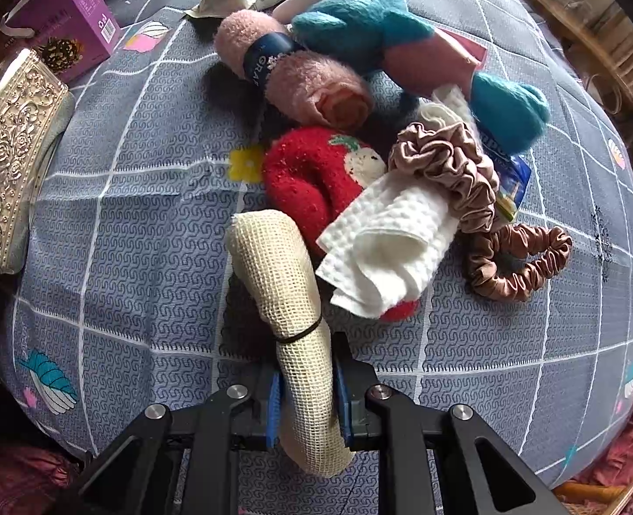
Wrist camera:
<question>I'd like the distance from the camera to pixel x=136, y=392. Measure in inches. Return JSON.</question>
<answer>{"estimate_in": 4.5}</answer>
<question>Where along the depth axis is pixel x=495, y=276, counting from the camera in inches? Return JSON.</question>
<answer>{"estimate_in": 5.1}</answer>
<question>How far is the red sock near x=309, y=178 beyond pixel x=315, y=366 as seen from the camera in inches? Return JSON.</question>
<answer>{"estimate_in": 1.0}</answer>
